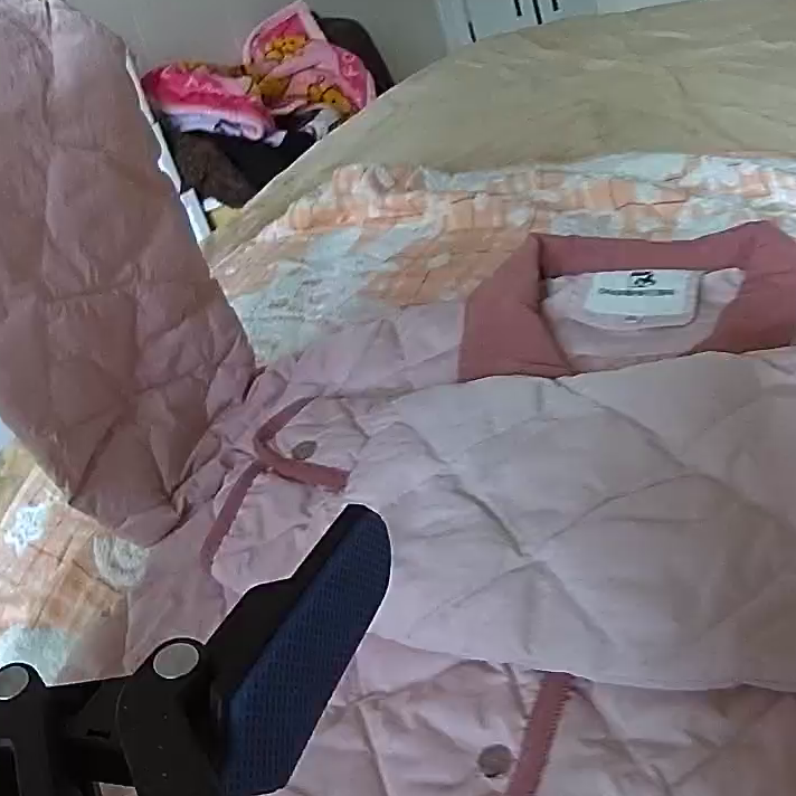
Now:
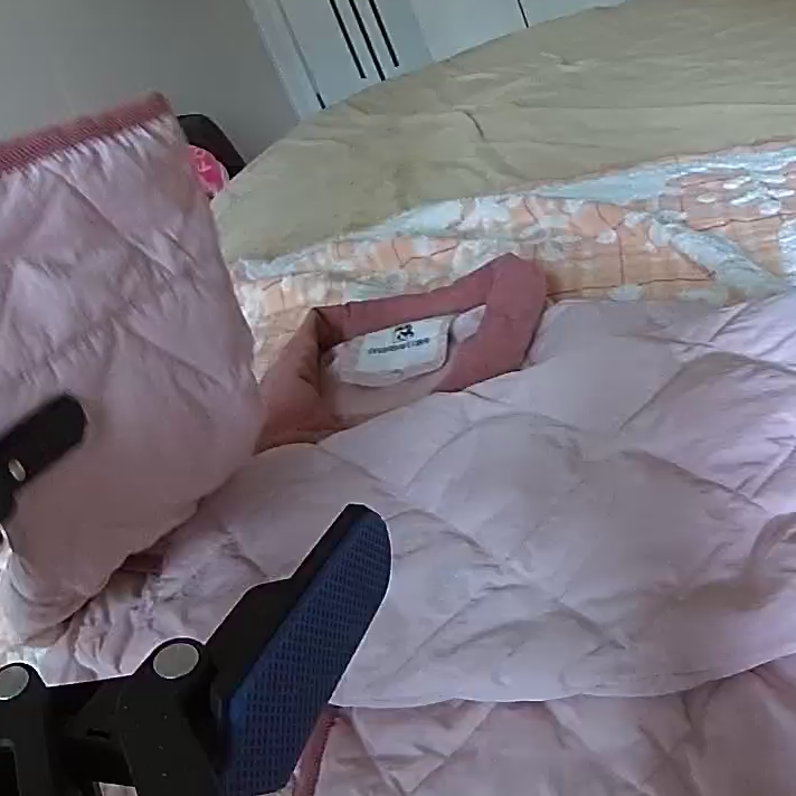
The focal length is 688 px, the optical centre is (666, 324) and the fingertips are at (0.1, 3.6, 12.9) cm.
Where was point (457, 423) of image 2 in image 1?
[749, 386]
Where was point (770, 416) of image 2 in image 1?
out of view
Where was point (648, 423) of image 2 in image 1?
out of view
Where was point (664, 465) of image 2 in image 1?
out of view
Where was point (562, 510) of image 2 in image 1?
out of view
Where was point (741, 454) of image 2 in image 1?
out of view
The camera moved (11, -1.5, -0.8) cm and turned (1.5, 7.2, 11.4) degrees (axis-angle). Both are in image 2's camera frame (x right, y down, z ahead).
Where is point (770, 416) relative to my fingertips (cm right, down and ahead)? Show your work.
Match in image 1: out of view, so can't triangulate
Depth: about 28.6 cm
Right of the camera = (x - centre x) * depth / focal length = (770 - 666) * 28.6 / 688 = 4.3 cm
Down from the camera = (y - centre y) * depth / focal length = (416 - 324) * 28.6 / 688 = 3.8 cm
From the fingertips = (right, down, depth) - fingertips = (4.3, 3.8, 28.6) - (0.1, 3.6, 12.9) = (4.2, 0.2, 15.7) cm
Between the fingers? no
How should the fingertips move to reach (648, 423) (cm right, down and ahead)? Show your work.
Match in image 1: out of view, so can't triangulate
Depth: about 30.2 cm
Right of the camera = (x - centre x) * depth / focal length = (648 - 666) * 30.2 / 688 = -0.8 cm
Down from the camera = (y - centre y) * depth / focal length = (423 - 324) * 30.2 / 688 = 4.3 cm
From the fingertips = (right, down, depth) - fingertips = (-0.8, 4.3, 30.2) - (0.1, 3.6, 12.9) = (-0.9, 0.7, 17.3) cm
Between the fingers? no
